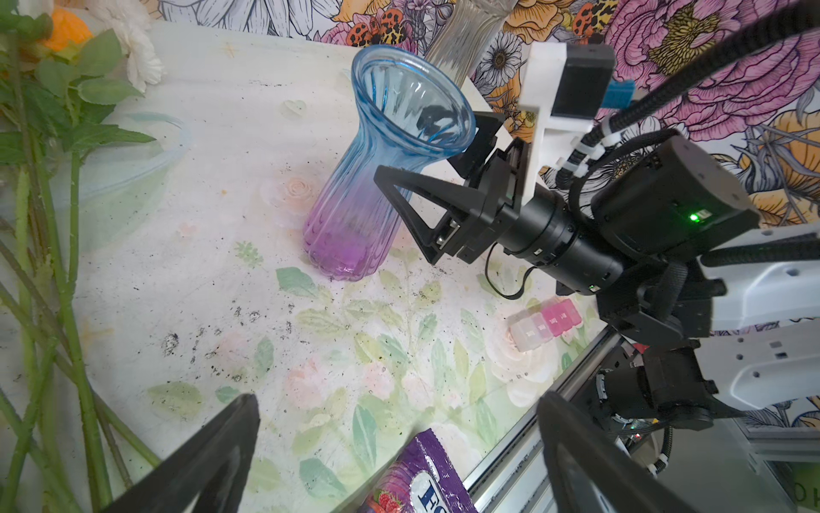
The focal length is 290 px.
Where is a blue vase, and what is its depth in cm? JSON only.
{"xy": [394, 136], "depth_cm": 18.6}
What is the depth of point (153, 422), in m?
0.235
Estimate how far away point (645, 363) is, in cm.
37.7
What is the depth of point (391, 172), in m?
0.210
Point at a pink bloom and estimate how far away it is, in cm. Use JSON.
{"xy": [647, 56], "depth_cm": 55.4}
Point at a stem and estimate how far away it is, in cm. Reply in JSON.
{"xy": [64, 494], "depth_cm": 19.9}
